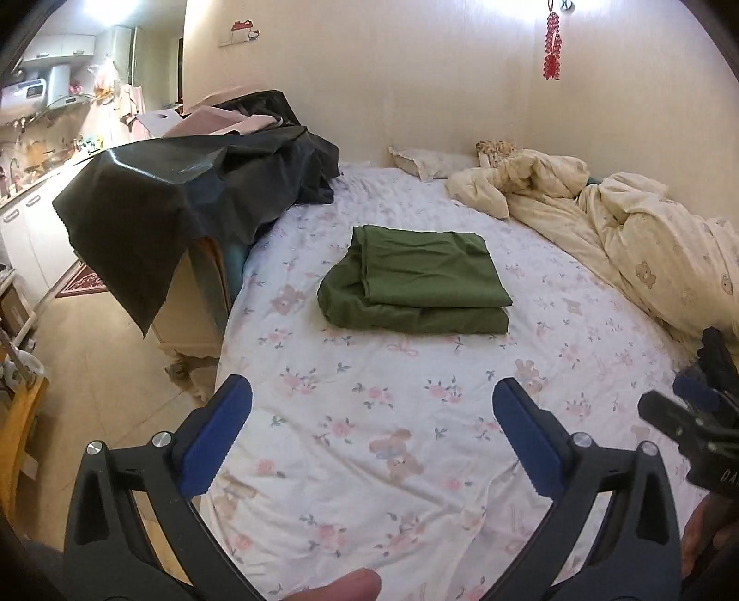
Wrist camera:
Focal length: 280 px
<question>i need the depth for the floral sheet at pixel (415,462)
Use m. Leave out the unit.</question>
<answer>0.277</answer>
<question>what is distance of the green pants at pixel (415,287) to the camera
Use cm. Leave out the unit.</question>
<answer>45.5</answer>
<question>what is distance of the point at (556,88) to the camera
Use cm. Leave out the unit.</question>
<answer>101.1</answer>
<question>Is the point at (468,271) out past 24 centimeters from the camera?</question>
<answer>Yes</answer>
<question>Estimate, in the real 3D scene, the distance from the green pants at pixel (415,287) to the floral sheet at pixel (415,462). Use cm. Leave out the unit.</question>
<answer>26.9</answer>
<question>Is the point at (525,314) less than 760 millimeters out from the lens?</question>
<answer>Yes</answer>
